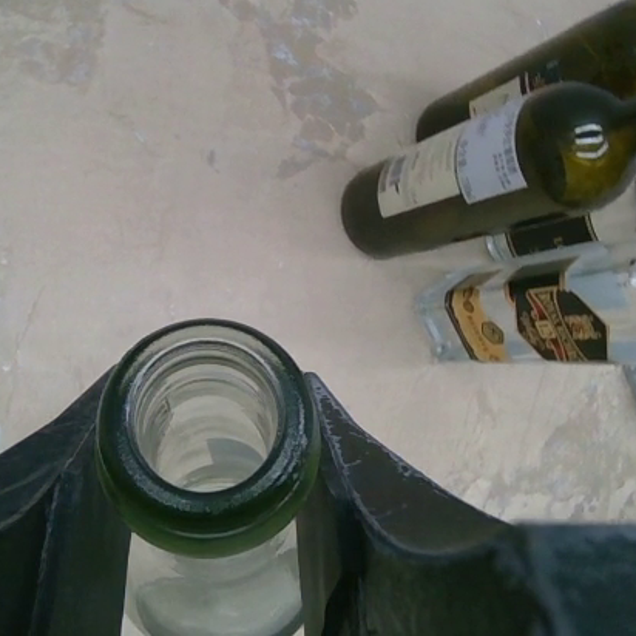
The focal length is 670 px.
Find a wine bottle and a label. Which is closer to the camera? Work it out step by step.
Wine bottle: at (624, 303), depth ~ 37.1 cm
Label: at (479, 331), depth ~ 47.9 cm
Comparison: 37.1 < 47.9
Closer to the camera: wine bottle
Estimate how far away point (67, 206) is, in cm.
42.6
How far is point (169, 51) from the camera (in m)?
0.47
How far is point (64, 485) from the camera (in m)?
0.08
